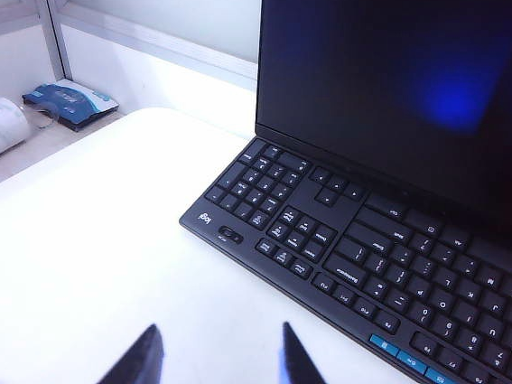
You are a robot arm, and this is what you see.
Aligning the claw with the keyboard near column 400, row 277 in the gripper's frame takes 12 cm right and 19 cm down.
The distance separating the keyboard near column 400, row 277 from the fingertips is 29 cm.
